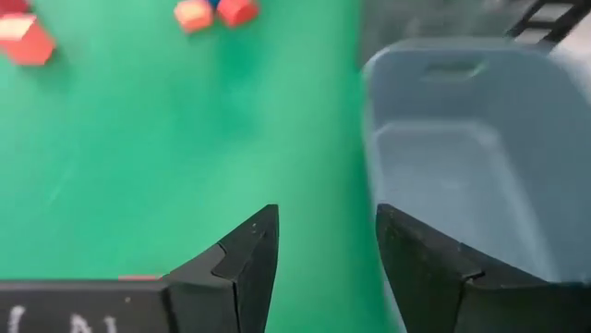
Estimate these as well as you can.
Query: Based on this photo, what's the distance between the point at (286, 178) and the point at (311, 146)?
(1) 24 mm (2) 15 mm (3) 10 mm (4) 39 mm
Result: (4)
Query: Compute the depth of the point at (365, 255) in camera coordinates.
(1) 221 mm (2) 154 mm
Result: (1)
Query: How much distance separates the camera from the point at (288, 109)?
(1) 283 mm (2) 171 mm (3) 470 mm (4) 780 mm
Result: (1)
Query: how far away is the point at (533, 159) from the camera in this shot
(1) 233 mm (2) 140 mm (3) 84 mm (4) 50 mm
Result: (1)
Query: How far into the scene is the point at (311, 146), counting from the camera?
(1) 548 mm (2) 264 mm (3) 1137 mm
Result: (2)
